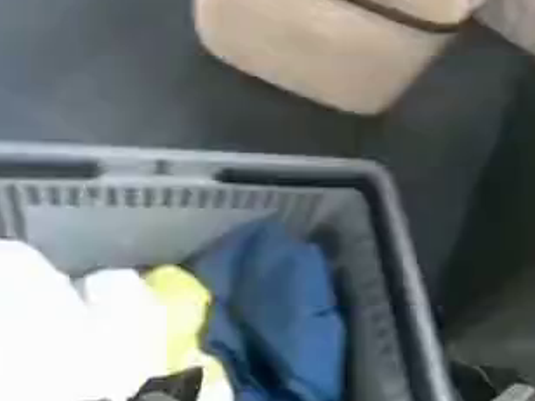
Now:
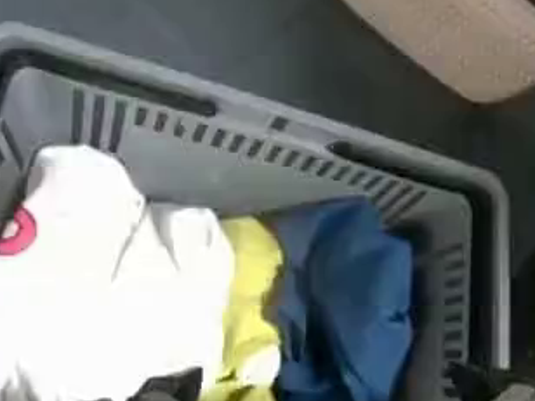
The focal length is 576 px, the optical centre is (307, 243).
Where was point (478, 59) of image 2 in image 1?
[350, 74]
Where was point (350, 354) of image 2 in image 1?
[290, 362]
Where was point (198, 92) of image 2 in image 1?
[77, 157]
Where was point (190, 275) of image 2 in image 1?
[120, 330]
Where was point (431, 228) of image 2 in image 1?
[337, 227]
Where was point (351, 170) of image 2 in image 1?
[245, 194]
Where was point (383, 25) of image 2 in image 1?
[258, 68]
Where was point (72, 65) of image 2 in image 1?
out of view
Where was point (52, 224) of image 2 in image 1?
out of view
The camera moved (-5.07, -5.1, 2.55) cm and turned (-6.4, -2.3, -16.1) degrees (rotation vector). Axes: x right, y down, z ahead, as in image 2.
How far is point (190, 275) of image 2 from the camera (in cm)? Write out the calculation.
Match in image 1: (120, 330)
Lens distortion: small
With the camera's turn undone = (120, 330) rotated by (6.4, 2.3, 16.1) degrees = (138, 214)
Disparity in y = 214 - 275 = -61 px
Pixels from centre = 214 - 243 = -29 px
Depth = (focal length * move down - pixels from centre * move ahead) / disparity = (576 * (-5.1) - (-29) * 2.55) / (-61) = (-2937.6 - (-73.95)) / (-61) = -2863.65 / (-61) = 46.9 cm
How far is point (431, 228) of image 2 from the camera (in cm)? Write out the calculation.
Match in image 1: (337, 227)
Lens distortion: small
With the camera's turn undone = (337, 227) rotated by (6.4, 2.3, 16.1) degrees = (373, 175)
Disparity in x = 373 - 431 = -58 px
Pixels from centre = 373 - 307 = 66 px
Depth = (focal length * move right - pixels from centre * move ahead) / disparity = (576 * (-5.07) - 66 * 2.55) / (-58) = (-2920.32 - 168.3) / (-58) = -3088.62 / (-58) = 53.3 cm
